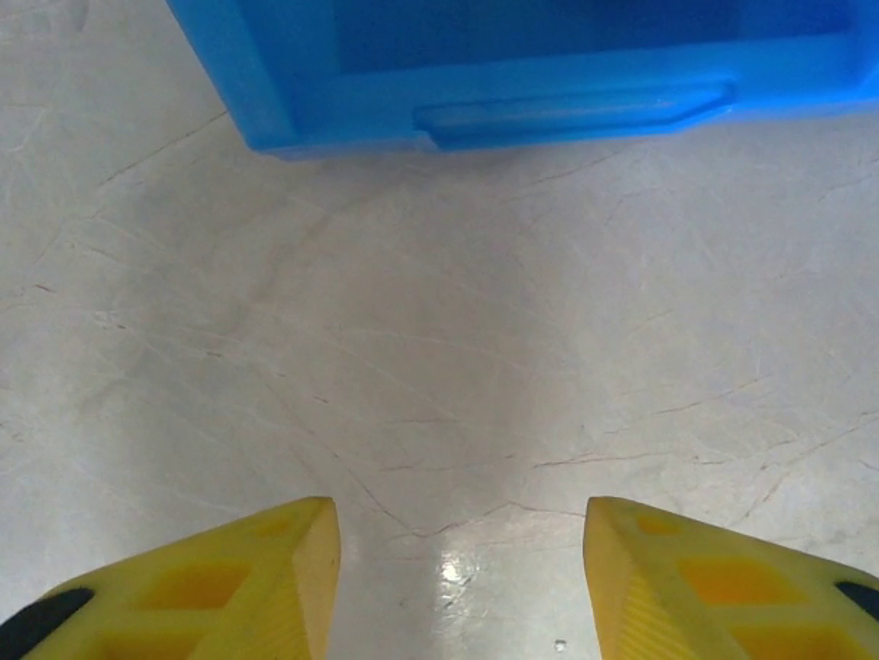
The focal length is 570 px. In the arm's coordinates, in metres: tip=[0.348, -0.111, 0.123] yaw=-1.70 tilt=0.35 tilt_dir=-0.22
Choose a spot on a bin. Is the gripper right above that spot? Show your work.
Bin: at (509, 101)
Spot straight below the gripper: (448, 384)
Gap right in the image: about 0.013 m
Gap up in the image: about 0.079 m
Image right, in the arm's axes = (cos(yaw), sin(yaw)) = (cos(-1.70), sin(-1.70)) = (-0.129, -0.992)
Image up, in the arm's axes = (-sin(yaw), cos(yaw)) = (0.992, -0.129)
Move = gap right * image right + gap up * image up = 0.013 * (-0.129, -0.992) + 0.079 * (0.992, -0.129) = (0.077, -0.023) m
Goal = tip + move = (0.348, -0.111) + (0.077, -0.023) = (0.425, -0.134) m
Distance to move = sqrt(0.077^2 + (-0.023)^2) = 0.080 m
Lined up (within 0.02 m)? 0.080 >= 0.02, so no
